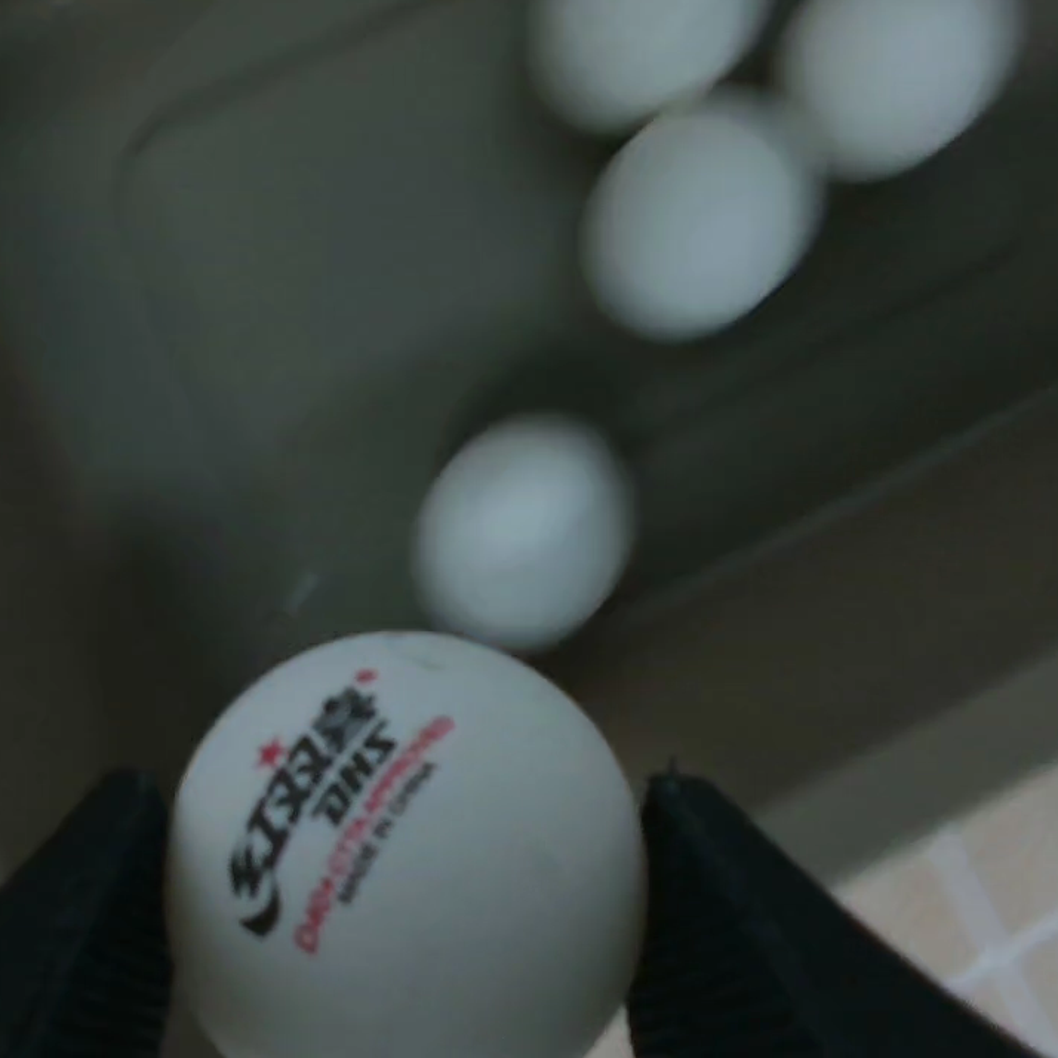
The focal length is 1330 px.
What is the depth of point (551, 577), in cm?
24.1
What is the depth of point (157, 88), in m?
0.273
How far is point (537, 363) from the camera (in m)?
0.277
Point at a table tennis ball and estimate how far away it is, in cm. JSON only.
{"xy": [405, 863], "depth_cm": 9.2}
